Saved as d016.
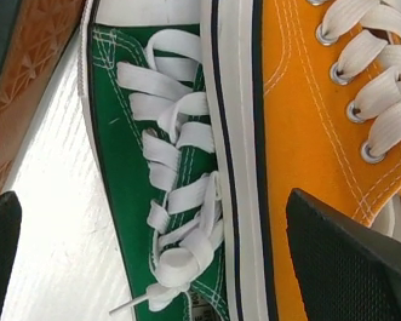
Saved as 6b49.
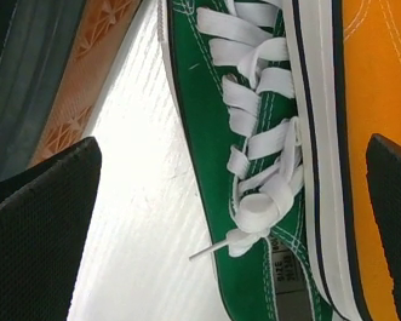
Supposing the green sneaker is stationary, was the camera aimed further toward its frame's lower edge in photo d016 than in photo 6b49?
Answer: no
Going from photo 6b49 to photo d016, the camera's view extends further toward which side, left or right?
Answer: right
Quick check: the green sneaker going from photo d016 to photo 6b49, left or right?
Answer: right
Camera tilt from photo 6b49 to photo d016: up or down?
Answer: up
